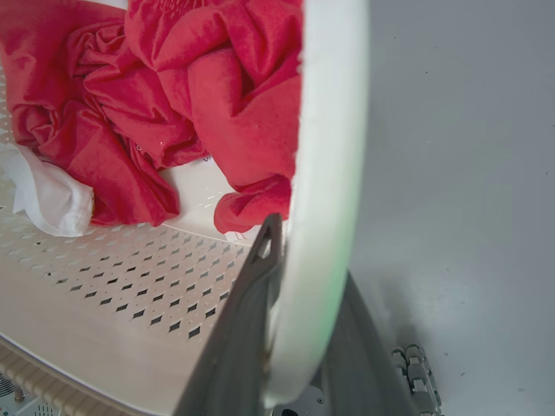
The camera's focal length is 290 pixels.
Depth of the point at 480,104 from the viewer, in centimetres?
35.5 cm.
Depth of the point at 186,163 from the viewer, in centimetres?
27.0 cm.
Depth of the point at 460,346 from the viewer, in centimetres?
45.4 cm.
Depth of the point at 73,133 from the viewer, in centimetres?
25.8 cm.
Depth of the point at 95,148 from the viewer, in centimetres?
25.7 cm.
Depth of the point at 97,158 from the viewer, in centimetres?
25.8 cm.
